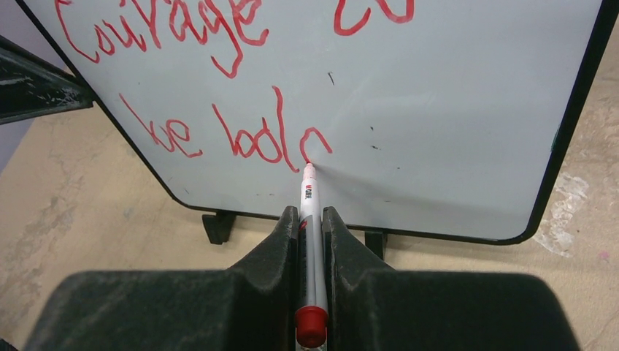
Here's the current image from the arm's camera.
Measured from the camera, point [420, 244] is 24 cm away.
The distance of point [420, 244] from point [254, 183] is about 14 cm.
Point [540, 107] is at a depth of 13 cm.
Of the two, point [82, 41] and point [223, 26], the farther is point [82, 41].
